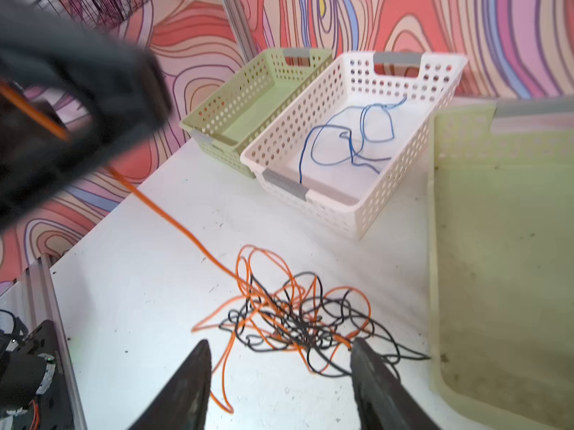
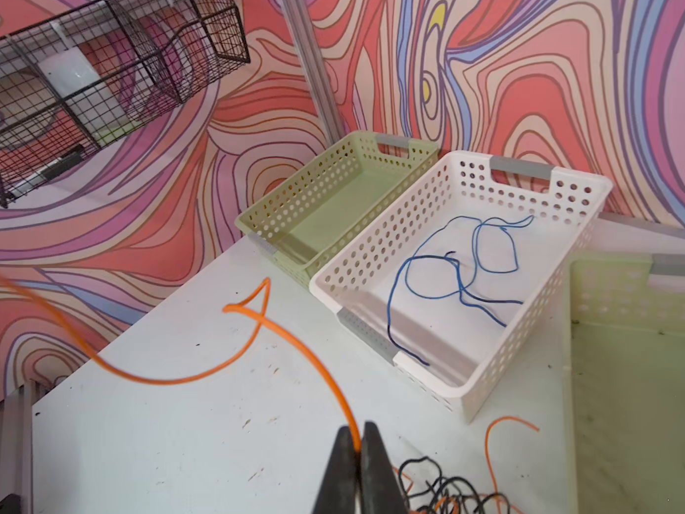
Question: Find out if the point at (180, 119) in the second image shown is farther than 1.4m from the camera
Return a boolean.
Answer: False

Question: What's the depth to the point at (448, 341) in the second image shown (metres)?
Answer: 0.371

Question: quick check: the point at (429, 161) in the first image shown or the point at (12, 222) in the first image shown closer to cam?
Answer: point at (12, 222) in the first image shown

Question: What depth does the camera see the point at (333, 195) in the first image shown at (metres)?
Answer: 0.380

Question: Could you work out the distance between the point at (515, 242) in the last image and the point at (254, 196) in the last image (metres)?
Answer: 0.527

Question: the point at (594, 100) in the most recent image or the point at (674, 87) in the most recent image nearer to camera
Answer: point at (674, 87) in the most recent image

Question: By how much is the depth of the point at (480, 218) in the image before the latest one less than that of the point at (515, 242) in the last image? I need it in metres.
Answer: 0.134

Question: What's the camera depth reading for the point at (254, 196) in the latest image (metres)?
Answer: 0.731

